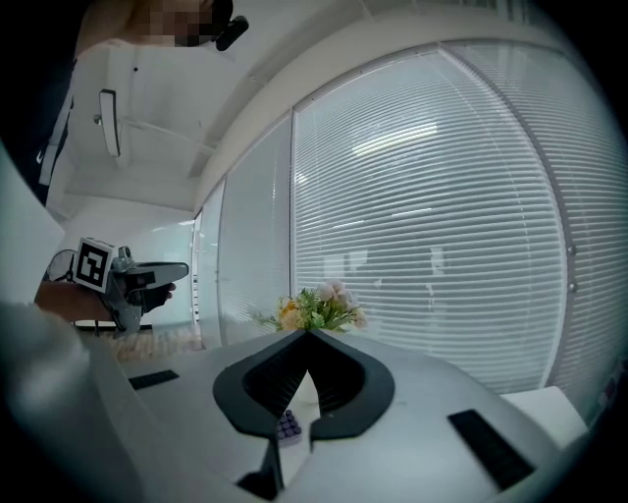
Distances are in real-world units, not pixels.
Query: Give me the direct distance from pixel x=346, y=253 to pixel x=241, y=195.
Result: about 984 mm
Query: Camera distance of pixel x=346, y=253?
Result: about 525 mm
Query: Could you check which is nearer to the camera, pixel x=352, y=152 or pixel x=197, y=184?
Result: pixel x=352, y=152
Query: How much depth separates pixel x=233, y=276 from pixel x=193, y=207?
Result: about 1319 mm
